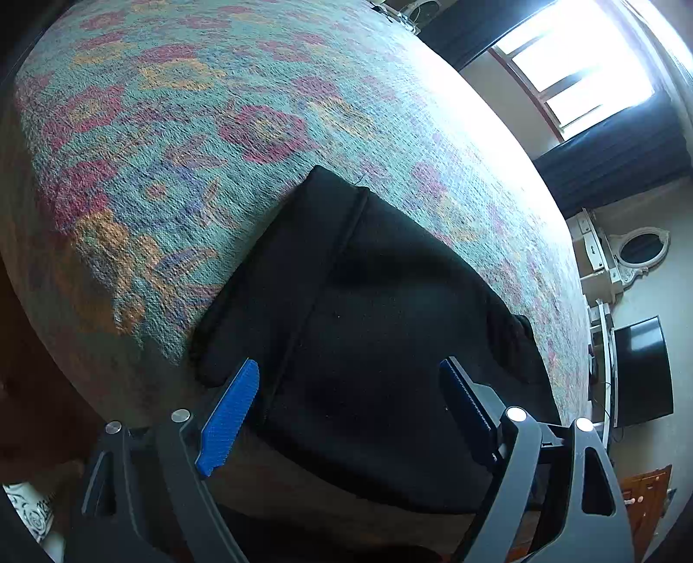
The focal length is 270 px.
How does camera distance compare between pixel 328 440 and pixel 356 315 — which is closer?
pixel 328 440

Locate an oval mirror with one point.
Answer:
(640, 247)

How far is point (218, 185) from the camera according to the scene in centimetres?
14.1

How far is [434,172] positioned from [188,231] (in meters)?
0.286

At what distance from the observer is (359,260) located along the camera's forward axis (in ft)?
0.497

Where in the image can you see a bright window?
(576, 65)

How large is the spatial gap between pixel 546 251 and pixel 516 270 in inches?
14.67

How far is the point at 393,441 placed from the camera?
13.0 cm

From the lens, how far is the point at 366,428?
0.125m

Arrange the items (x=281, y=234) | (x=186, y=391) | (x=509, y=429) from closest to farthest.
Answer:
(x=509, y=429) < (x=186, y=391) < (x=281, y=234)

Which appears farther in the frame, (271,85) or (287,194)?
(271,85)

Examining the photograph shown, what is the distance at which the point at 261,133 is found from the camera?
0.558ft

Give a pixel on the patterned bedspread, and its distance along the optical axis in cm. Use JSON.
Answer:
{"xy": [208, 129], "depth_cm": 14.6}

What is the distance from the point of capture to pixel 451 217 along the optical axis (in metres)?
0.281

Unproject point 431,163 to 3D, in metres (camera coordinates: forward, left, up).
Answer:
(0.300, -0.107, 0.162)

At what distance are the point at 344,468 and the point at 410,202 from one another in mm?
227

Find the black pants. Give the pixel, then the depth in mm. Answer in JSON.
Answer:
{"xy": [381, 312], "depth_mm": 151}

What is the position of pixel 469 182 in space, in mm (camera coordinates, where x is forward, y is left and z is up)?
(360, -192, 170)

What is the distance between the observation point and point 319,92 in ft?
0.754

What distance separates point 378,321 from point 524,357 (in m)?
0.223

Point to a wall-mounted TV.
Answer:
[645,368]

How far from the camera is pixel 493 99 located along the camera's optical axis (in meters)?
1.939
